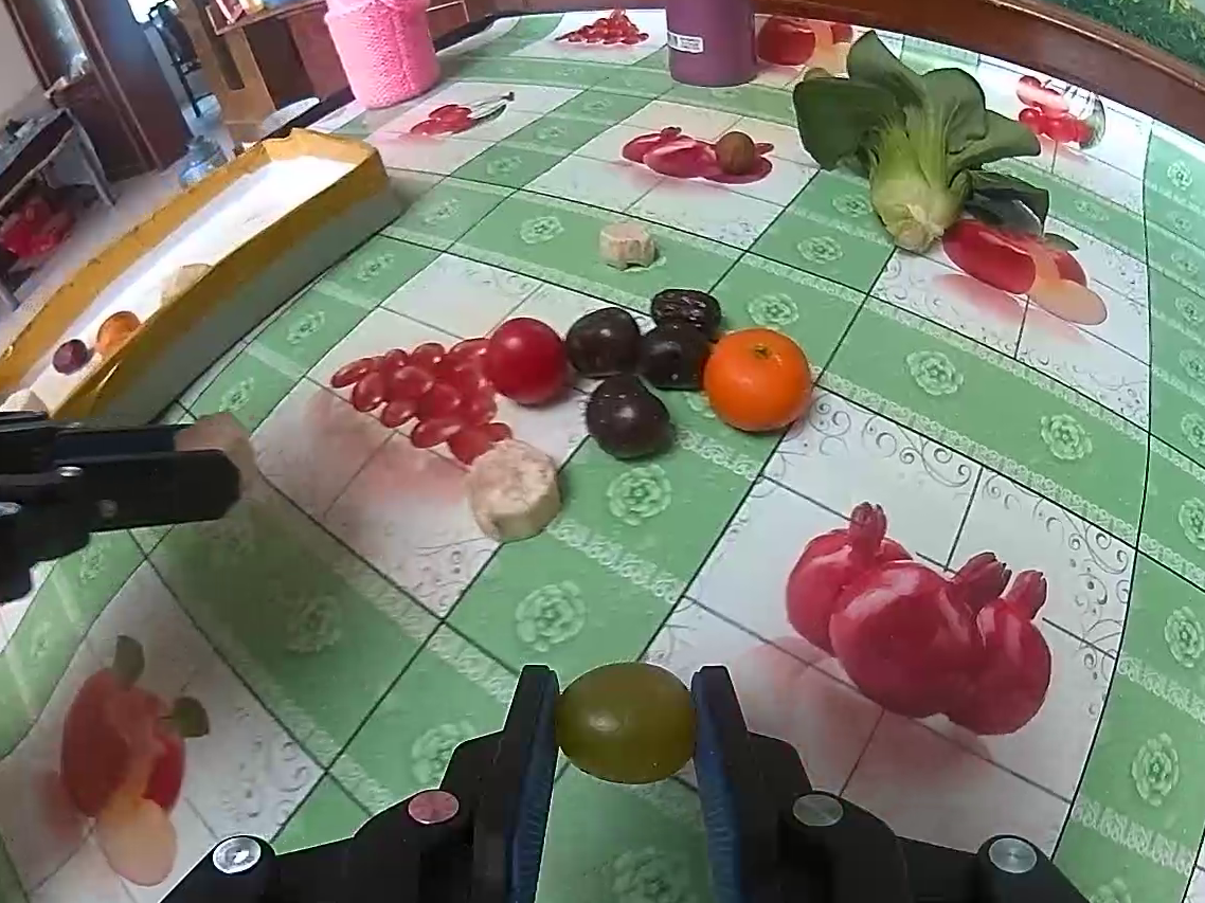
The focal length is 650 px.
Q: Quick one: the pink knitted jar near <377, 23> or the bok choy near <919, 139>, which is farther out from the camera?
A: the pink knitted jar
Q: Pick the nearer of the red tomato near <526, 359> and the green grape near <624, 723>.
A: the green grape
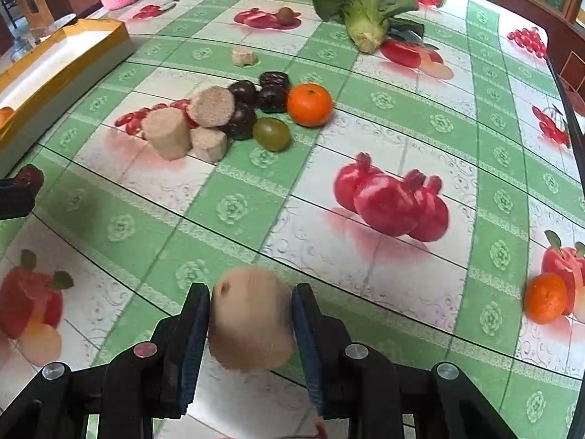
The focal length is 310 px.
Q: Quick one: the green fruit near <271, 134> or the leafy green vegetable near <366, 9>, which is farther out from the camera?
A: the leafy green vegetable
Q: Pick the nearer of the date near <29, 177> and the small tan cube near <243, 56>.
A: the date
